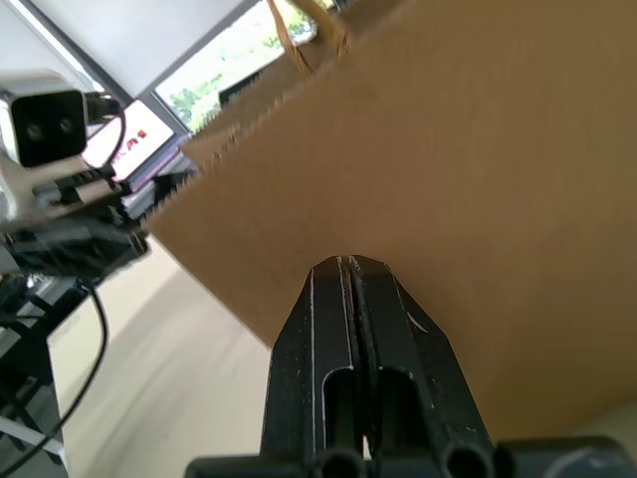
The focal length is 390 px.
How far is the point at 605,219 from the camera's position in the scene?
8.6 cm

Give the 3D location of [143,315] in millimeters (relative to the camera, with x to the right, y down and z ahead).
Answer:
(-172, 77, 403)

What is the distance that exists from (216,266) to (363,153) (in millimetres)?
46

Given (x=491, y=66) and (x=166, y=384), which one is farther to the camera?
(x=166, y=384)

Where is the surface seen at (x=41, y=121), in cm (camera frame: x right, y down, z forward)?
(-14.0, -6.1, 20.2)

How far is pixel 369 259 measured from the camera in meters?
0.093

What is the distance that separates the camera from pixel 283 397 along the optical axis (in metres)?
0.061

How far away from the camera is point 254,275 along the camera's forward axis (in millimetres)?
102

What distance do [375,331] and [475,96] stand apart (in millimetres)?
54

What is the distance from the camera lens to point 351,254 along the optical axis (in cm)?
9.8

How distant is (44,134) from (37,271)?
0.237 ft

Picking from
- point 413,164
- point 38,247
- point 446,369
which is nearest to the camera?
point 446,369

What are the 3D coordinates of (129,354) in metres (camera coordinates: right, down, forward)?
(-0.167, 0.105, 0.362)

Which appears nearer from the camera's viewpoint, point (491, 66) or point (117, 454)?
point (491, 66)

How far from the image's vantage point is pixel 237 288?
4.10 inches

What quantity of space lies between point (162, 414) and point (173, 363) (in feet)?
0.143

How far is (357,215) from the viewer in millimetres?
94

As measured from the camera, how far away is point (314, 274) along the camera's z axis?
8.6 cm

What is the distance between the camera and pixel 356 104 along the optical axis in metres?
0.083

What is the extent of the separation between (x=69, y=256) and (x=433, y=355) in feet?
0.625

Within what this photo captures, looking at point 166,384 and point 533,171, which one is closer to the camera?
point 533,171

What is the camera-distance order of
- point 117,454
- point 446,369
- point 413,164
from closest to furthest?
point 446,369 < point 413,164 < point 117,454
